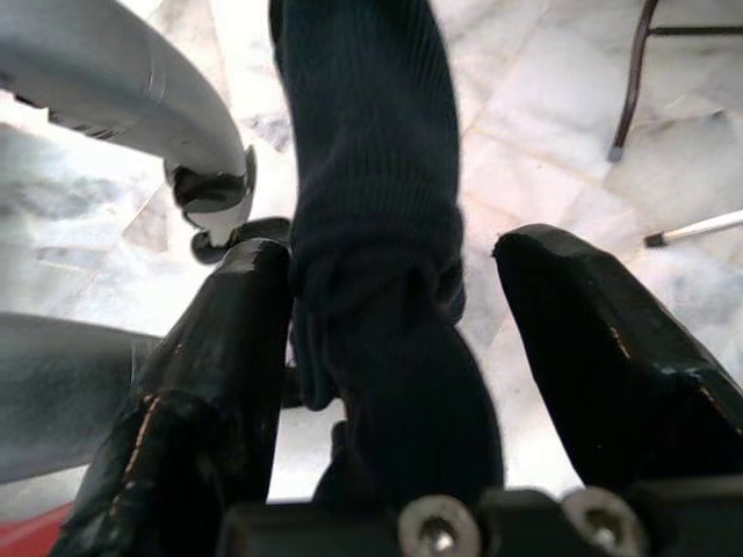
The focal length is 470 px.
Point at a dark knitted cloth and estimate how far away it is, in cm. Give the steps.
Pixel: (362, 63)
Edge pixels: (292, 262), (462, 240)
Size in pixels = √((462 - 292)² + (262 - 240)²) = 171 px
Actual size ≈ 3.5 cm
Depth = focal length × actual size / size in pixels = 470 × 3.5 / 171 = 9.6 cm
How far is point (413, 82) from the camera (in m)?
0.095
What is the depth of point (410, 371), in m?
0.079
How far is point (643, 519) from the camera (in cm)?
5.4
